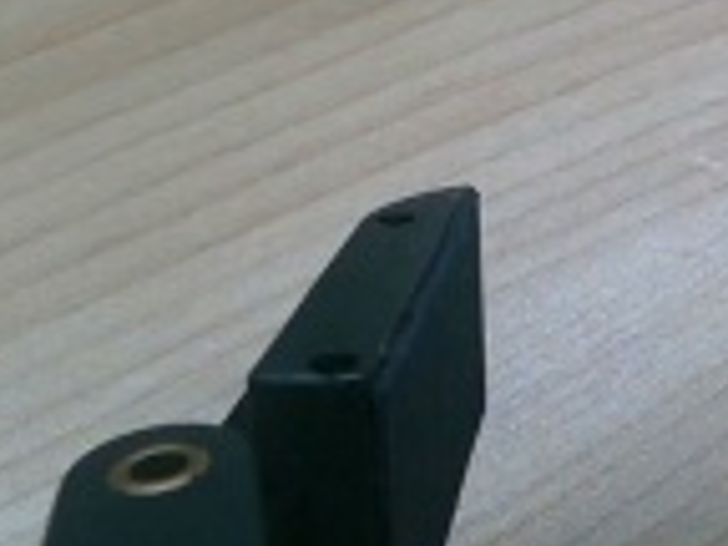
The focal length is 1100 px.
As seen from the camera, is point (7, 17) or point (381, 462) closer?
point (381, 462)

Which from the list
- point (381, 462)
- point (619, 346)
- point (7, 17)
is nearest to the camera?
point (381, 462)

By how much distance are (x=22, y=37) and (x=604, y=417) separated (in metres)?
0.100

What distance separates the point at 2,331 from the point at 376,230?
0.068 meters

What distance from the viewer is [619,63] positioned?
0.541 ft

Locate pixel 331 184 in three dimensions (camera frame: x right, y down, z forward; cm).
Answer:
(-0.4, -1.2, 15.6)

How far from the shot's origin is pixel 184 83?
166 mm

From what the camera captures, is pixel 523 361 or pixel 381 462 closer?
pixel 381 462

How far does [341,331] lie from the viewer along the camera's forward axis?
8.0 centimetres

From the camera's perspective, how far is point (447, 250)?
92 millimetres

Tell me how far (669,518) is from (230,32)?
96 millimetres

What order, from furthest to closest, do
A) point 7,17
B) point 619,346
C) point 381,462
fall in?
point 7,17 > point 619,346 > point 381,462

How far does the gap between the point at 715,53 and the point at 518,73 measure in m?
0.032

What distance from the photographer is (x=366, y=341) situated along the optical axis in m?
0.078

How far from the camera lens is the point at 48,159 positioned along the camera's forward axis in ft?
0.525

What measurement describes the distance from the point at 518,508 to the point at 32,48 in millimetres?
96

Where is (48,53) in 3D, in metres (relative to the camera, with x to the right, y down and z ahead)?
(-0.043, -0.032, 0.170)

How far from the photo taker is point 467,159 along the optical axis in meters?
0.157

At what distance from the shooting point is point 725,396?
0.135 meters

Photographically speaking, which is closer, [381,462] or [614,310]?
[381,462]

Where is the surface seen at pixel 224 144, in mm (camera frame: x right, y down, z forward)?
(-18, -18, 160)

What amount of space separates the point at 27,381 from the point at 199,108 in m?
0.044

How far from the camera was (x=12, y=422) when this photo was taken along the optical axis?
0.140m
